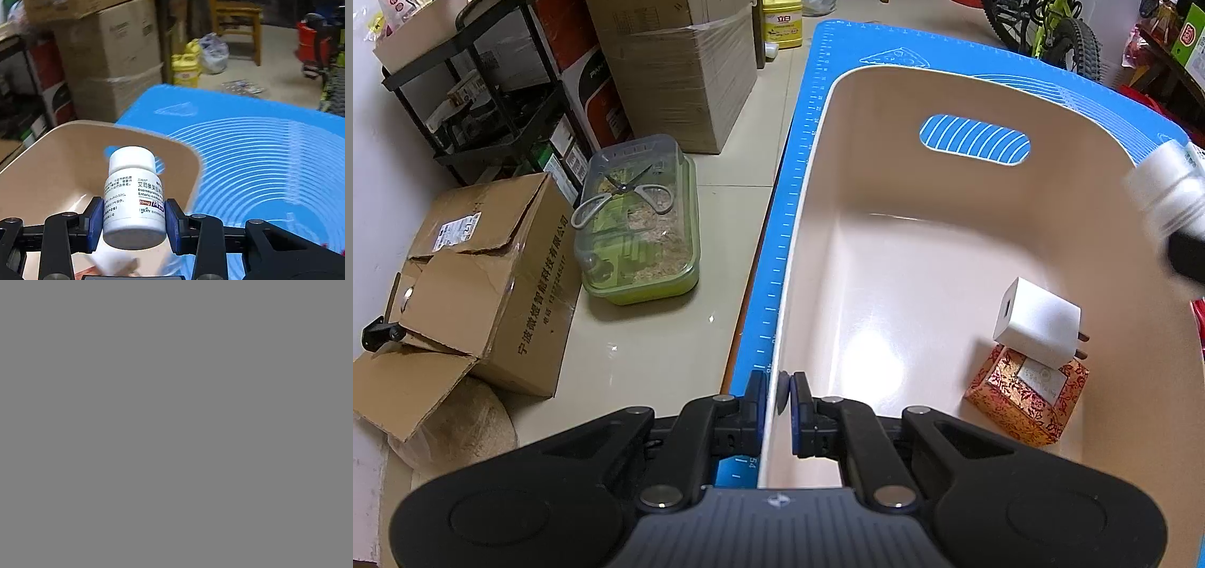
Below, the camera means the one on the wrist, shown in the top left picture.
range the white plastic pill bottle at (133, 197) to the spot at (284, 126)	43.2 cm
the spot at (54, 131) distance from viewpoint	29.8 cm
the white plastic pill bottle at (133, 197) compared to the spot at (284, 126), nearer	the white plastic pill bottle at (133, 197)
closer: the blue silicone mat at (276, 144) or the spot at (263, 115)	the blue silicone mat at (276, 144)
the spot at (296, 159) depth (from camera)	40.6 cm
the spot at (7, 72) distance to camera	93.4 cm
